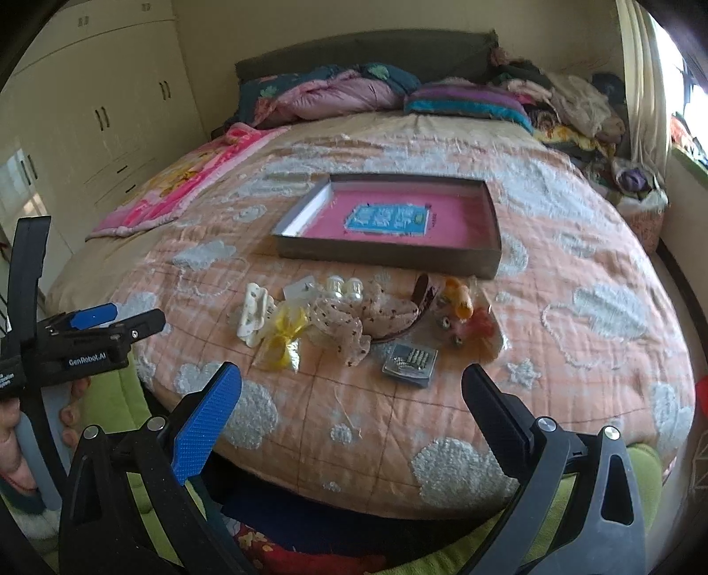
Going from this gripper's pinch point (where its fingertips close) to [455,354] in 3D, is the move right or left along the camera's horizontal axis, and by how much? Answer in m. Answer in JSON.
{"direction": "right", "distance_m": 0.099}

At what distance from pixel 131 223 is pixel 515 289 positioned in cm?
102.2

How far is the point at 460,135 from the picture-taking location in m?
0.77

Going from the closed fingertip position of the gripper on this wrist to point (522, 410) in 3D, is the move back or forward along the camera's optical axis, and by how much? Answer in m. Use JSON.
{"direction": "back", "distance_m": 0.056}

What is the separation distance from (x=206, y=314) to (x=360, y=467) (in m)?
0.27

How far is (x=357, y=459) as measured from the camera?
0.689 ft

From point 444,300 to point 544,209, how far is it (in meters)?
0.33

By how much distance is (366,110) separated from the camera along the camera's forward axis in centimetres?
121.5

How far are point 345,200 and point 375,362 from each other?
33.1 centimetres

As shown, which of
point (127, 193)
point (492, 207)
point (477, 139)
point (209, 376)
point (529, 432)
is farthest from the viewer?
point (127, 193)

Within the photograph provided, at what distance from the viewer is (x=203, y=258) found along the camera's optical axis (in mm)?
420

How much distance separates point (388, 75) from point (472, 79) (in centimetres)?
87.2

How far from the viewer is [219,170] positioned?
79.9cm

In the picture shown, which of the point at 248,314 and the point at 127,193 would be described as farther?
the point at 127,193

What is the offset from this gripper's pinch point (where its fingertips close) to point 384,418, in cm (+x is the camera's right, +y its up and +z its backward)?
(2.7, -7.5, -8.9)

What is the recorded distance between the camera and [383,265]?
13.26 inches

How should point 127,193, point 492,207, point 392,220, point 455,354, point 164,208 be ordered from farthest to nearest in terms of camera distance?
point 127,193 > point 164,208 > point 392,220 > point 492,207 > point 455,354

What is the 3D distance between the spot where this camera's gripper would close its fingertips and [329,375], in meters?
0.13

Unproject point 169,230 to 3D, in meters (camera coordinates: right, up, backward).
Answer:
(-0.441, 0.147, -0.539)

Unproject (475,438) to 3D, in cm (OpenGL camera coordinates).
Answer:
(10.7, -12.7, -19.2)

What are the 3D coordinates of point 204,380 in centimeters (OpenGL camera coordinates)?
(-17.1, -10.4, -27.0)

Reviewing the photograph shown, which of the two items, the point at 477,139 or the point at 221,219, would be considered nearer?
the point at 221,219

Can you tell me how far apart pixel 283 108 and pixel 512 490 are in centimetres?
161.3

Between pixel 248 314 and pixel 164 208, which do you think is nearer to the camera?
pixel 248 314

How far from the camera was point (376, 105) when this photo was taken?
1190 millimetres

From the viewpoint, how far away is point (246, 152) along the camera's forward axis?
36.18 inches

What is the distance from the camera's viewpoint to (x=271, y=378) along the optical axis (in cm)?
25.9
